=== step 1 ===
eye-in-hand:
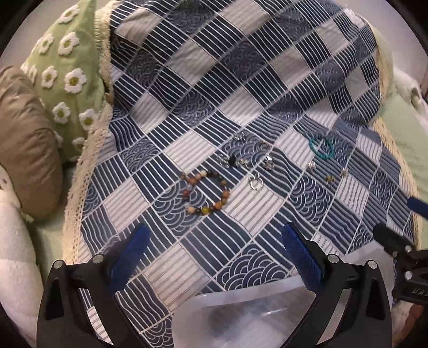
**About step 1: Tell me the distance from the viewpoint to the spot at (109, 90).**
261mm

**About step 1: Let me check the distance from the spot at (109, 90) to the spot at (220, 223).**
342mm

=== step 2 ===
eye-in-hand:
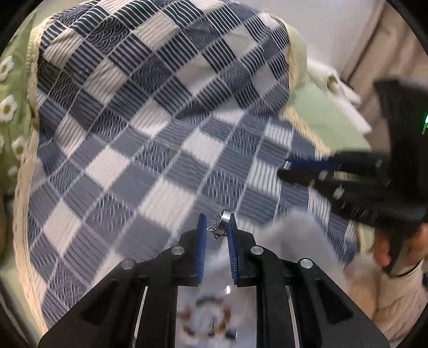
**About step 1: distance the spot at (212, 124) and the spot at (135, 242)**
284mm

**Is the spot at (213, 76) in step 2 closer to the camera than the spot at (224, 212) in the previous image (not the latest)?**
no

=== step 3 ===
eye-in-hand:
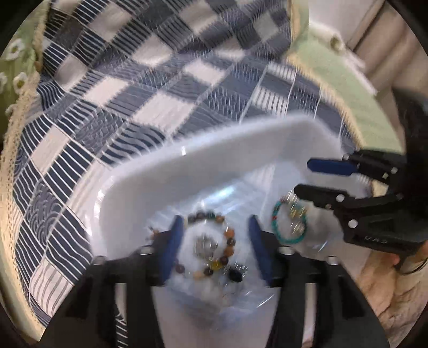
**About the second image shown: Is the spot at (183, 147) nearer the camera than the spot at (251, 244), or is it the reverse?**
the spot at (251, 244)

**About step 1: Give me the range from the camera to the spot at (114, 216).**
236mm

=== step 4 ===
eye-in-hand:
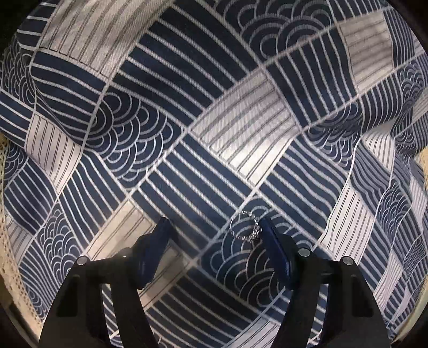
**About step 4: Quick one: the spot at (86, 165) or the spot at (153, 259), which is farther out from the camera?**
the spot at (86, 165)

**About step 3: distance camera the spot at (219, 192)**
189mm

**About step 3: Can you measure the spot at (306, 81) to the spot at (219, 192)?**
383mm

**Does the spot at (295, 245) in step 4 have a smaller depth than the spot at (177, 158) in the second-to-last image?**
yes

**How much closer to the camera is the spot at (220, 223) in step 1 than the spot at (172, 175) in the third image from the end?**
67mm

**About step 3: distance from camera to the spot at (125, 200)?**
116mm

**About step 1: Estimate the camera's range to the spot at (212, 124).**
324mm

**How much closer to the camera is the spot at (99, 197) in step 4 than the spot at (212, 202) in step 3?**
61mm

